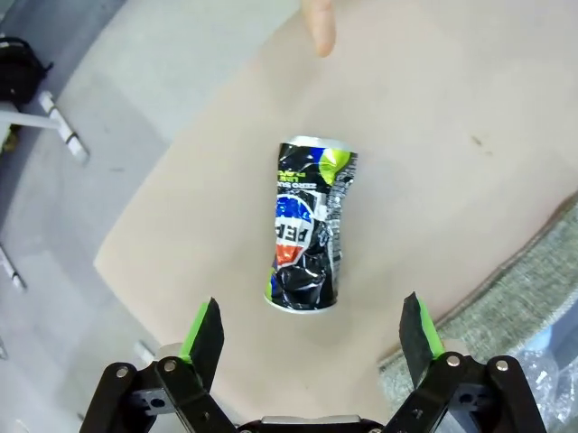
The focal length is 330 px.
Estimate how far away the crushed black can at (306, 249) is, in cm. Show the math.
Real span: about 10.8 cm
Edges: (300, 312), (319, 138)
Span in the image = sqrt((319 - 300)^2 + (312 - 138)^2) = 175 px
Depth = focal length * real span / span in the image = 330 * 10.8 / 175 = 20.4 cm
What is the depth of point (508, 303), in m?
0.191
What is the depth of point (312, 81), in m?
0.229
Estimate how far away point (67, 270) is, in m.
1.355
